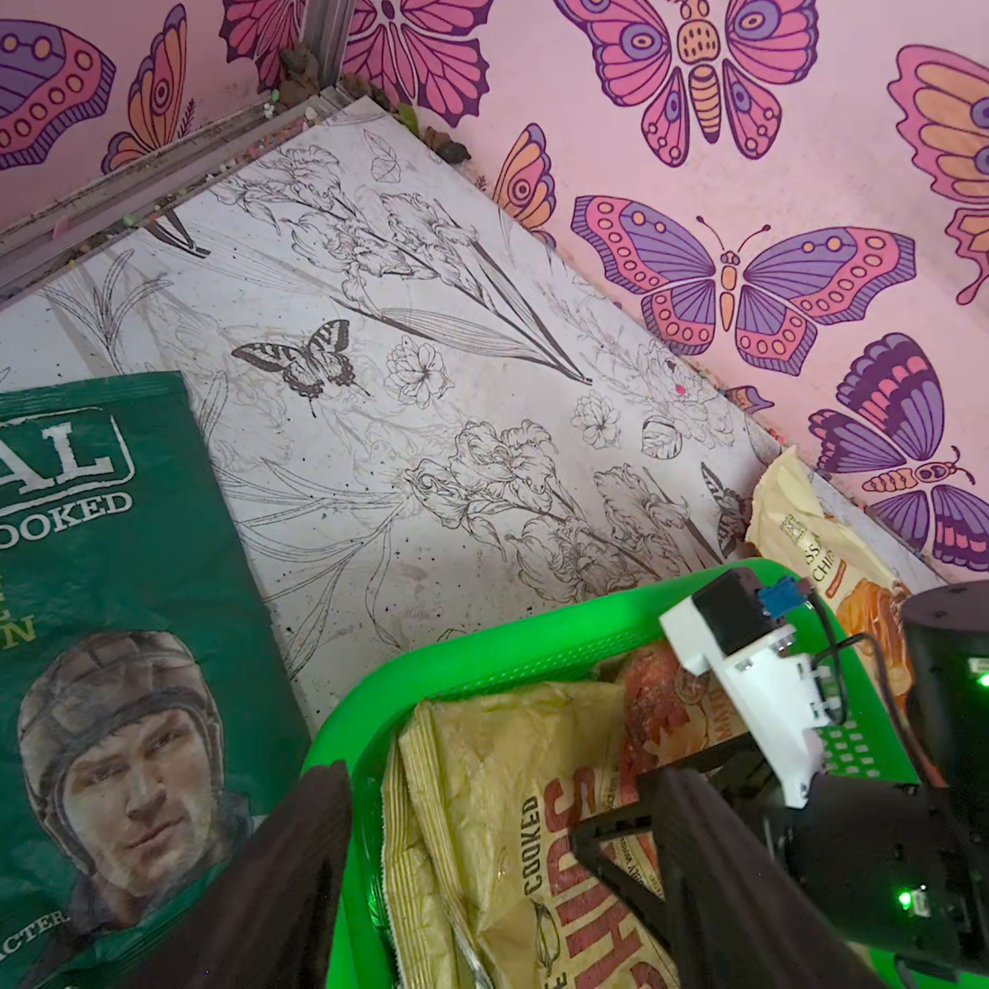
- Lateral shift needed to align the end effector with the dark green REAL bag near (25, 736)?
- 0.201m left
- If the gripper moves 0.073m in the direction it points, is it still short of the dark green REAL bag near (25, 736), or not?
- yes
